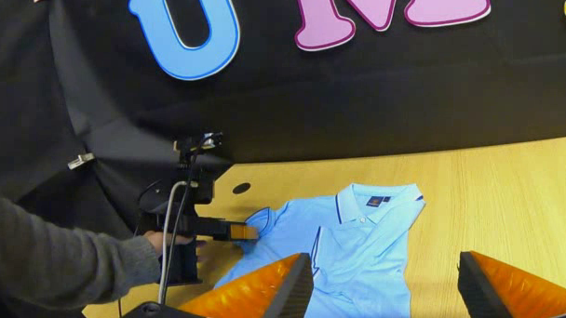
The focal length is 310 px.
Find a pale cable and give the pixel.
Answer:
(165, 266)

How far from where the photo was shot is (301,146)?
30.24 inches

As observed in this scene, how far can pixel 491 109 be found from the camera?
0.476 metres

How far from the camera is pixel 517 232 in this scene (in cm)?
32.0

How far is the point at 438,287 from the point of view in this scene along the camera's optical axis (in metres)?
0.317

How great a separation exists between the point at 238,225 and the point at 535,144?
62.3cm

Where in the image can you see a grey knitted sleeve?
[53,255]

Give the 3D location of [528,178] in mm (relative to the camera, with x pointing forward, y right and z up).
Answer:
(397, 422, -55)

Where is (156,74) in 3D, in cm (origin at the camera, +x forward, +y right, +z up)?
(74.0, -36.0, 23.7)

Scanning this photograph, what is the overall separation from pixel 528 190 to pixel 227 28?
0.680 metres

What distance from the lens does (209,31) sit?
58.9 cm

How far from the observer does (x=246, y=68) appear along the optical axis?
2.088 ft

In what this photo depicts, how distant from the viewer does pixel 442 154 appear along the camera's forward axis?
59.5cm

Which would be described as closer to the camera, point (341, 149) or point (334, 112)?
point (334, 112)

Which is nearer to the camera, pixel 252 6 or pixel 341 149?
pixel 252 6

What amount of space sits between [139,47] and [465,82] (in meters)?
0.802

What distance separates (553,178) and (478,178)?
0.485 ft

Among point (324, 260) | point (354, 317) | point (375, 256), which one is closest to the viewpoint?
point (354, 317)

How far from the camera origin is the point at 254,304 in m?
0.111
